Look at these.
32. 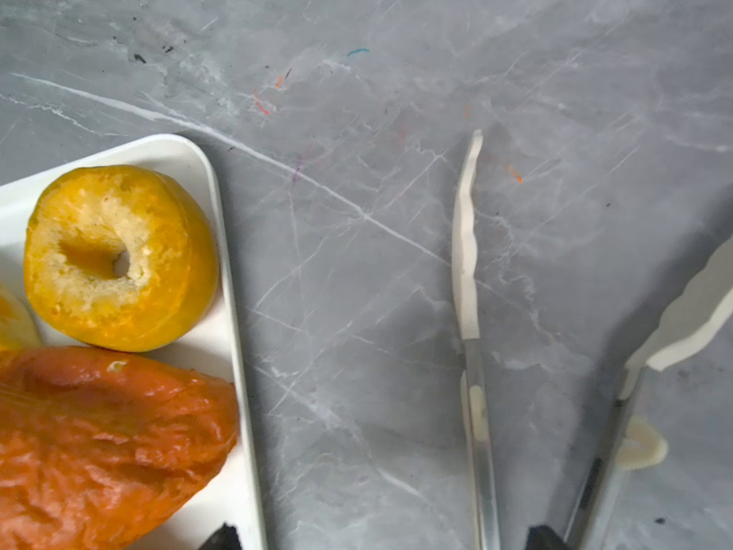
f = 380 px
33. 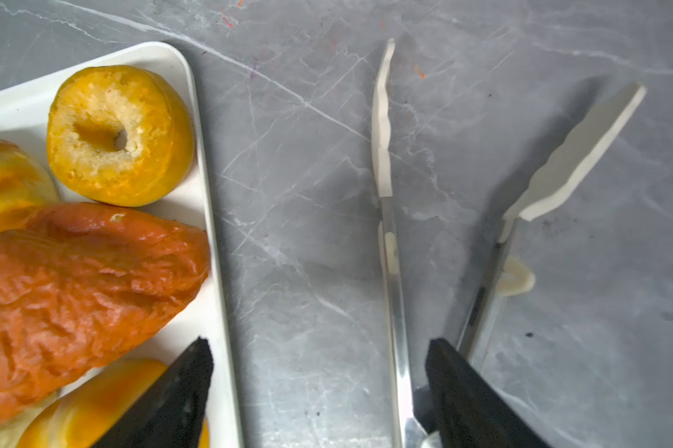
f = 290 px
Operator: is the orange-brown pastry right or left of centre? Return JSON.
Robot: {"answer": "left"}
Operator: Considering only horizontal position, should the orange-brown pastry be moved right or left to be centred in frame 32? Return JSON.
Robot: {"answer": "right"}
